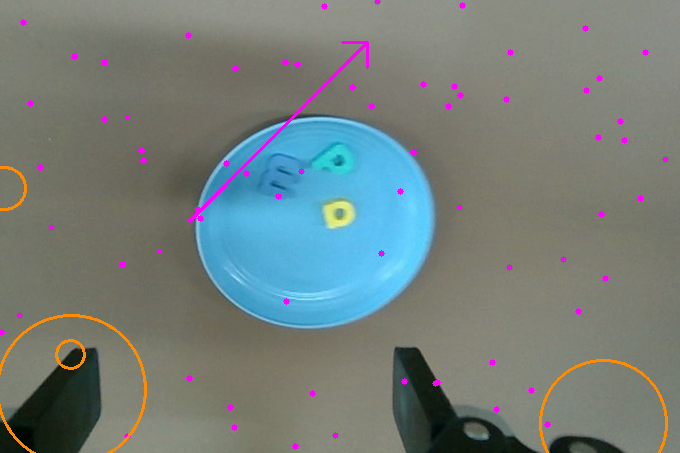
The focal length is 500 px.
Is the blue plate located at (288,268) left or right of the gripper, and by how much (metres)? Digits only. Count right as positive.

0.018

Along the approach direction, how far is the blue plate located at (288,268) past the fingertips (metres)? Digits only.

0.276

